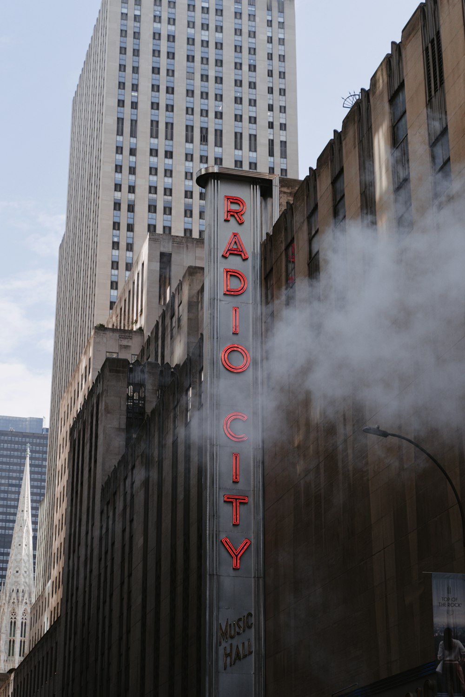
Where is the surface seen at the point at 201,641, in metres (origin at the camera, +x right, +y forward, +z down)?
(-1.34, 45.91, 12.69)

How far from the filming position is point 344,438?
3569 centimetres

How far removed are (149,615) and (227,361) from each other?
19.7 metres

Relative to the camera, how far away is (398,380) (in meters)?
32.5

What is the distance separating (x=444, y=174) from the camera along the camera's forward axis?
3130 centimetres

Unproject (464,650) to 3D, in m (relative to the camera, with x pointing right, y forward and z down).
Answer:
(4.76, 21.75, 6.19)

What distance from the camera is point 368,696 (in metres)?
31.5

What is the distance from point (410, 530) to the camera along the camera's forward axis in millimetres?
30203

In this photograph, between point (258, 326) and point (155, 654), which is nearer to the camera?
point (258, 326)

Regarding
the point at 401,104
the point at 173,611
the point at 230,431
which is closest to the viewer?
the point at 401,104

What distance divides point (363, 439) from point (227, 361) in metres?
13.2

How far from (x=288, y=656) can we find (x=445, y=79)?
2106cm

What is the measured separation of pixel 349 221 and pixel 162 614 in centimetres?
2732

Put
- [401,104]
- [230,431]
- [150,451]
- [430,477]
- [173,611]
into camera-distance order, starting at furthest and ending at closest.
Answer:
[150,451] → [173,611] → [230,431] → [401,104] → [430,477]

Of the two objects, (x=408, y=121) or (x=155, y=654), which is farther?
(x=155, y=654)

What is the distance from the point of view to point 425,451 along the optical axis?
2400cm

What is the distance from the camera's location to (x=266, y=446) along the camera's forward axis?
44.1m

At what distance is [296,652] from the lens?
125 ft

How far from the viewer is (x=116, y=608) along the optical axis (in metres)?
67.5

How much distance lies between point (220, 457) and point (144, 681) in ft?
65.4

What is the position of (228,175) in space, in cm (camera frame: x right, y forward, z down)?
(-18, 4959, -808)

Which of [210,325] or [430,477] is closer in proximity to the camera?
[430,477]

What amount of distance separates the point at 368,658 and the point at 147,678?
1122 inches
